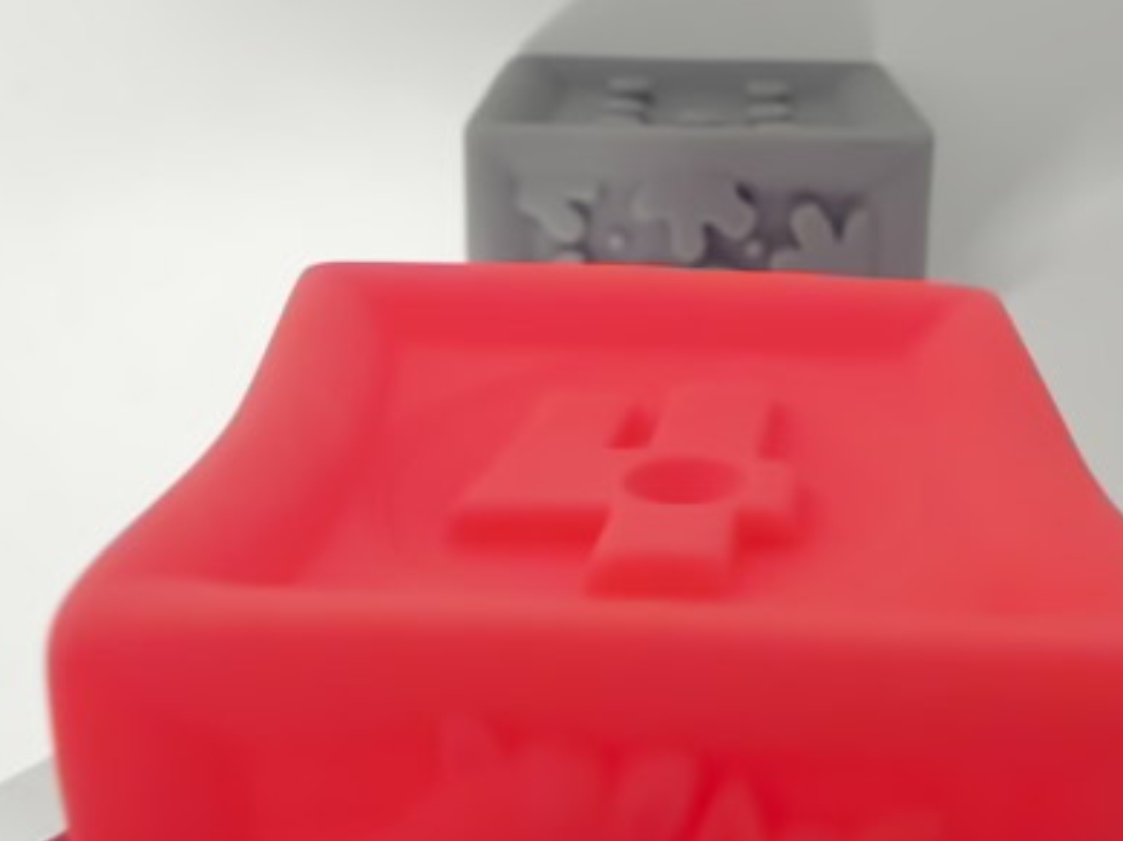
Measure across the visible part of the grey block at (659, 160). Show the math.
True size ~ 5.4 cm
Opposite edges: (466, 153), (930, 172)
Apparent size = sqrt((930 - 466)**2 + (172 - 153)**2) = 464 px
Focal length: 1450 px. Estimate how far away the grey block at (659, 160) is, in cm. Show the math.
Depth = focal length * true size / apparent size = 1450 * 5.4 / 464 = 16.9 cm
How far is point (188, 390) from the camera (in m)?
0.235
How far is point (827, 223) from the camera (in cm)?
17.2
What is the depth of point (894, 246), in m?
0.173
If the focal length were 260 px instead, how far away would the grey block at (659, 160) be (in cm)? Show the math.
Depth = focal length * true size / apparent size = 260 * 5.4 / 464 = 3.0 cm
